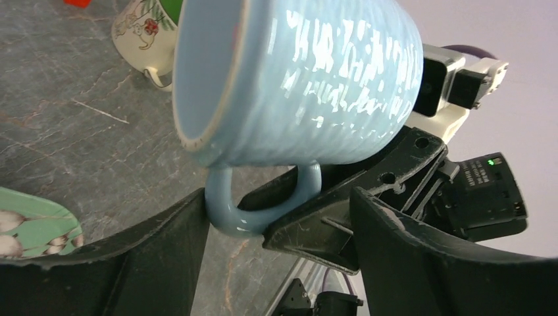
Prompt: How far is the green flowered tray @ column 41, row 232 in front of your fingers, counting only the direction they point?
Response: 0.039 m

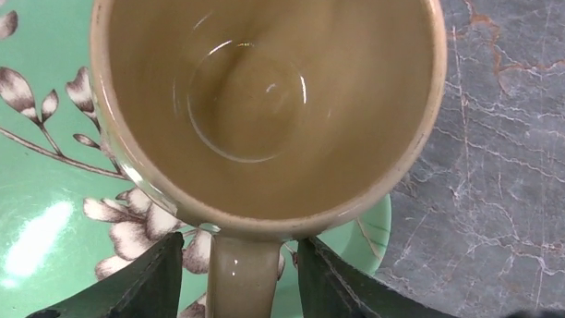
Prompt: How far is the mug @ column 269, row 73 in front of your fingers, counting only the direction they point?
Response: 0.058 m

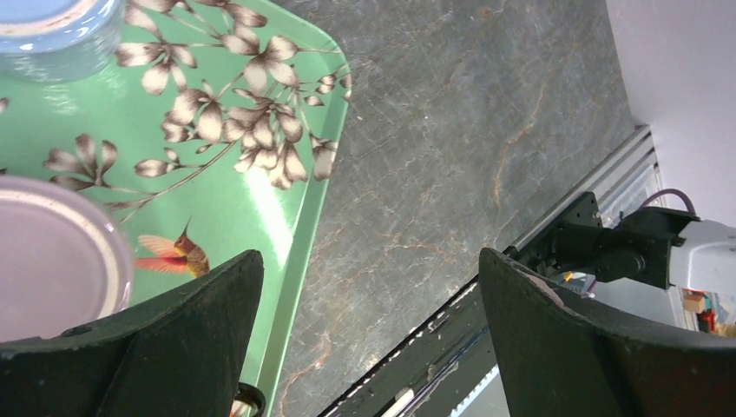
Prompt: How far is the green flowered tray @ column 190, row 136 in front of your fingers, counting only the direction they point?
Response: 0.140 m

